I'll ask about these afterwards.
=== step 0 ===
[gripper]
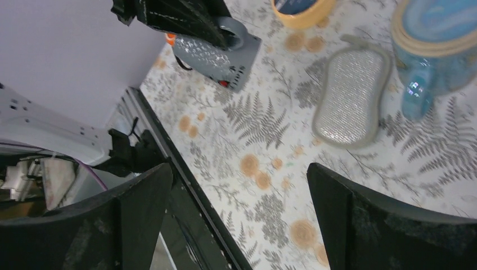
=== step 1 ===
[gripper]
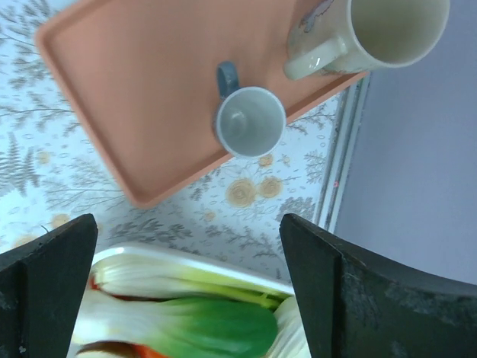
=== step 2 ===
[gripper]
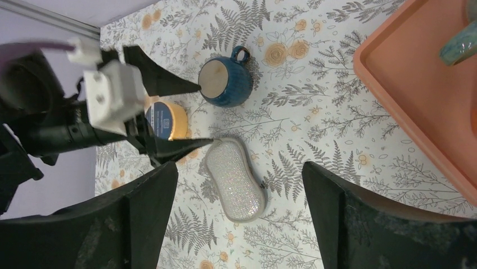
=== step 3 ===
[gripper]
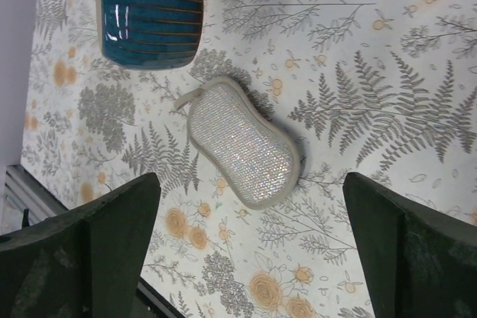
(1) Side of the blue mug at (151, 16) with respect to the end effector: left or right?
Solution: Left, as far as I can tell.
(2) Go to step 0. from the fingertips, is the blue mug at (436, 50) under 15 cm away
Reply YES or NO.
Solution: NO
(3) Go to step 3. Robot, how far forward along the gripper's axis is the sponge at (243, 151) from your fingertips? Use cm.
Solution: Around 12.8 cm to go.
